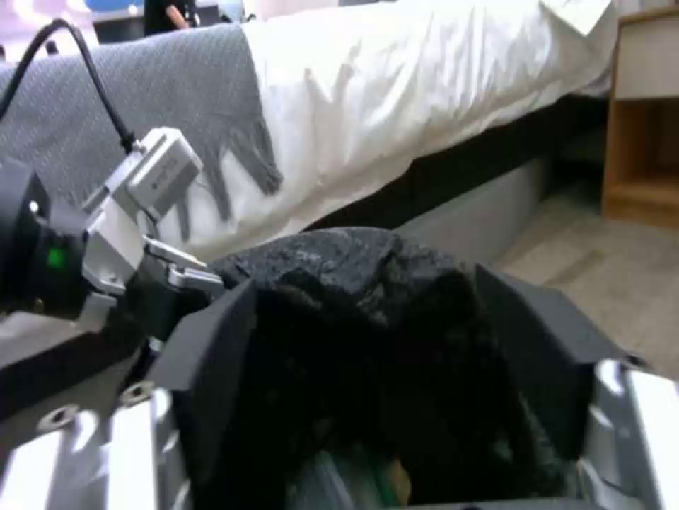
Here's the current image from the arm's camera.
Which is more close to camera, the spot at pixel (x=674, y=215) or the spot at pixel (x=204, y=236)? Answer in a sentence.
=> Between the spot at pixel (x=204, y=236) and the spot at pixel (x=674, y=215), the nearer to the camera turns out to be the spot at pixel (x=204, y=236).
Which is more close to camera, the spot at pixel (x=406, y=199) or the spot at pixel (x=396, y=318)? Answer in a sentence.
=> Between the spot at pixel (x=396, y=318) and the spot at pixel (x=406, y=199), the nearer to the camera turns out to be the spot at pixel (x=396, y=318).
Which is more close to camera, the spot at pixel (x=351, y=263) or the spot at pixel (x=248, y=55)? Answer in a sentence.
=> Between the spot at pixel (x=248, y=55) and the spot at pixel (x=351, y=263), the nearer to the camera turns out to be the spot at pixel (x=351, y=263).
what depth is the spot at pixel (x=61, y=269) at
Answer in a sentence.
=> Looking through the camera, the spot at pixel (x=61, y=269) is about 18.3 centimetres away.
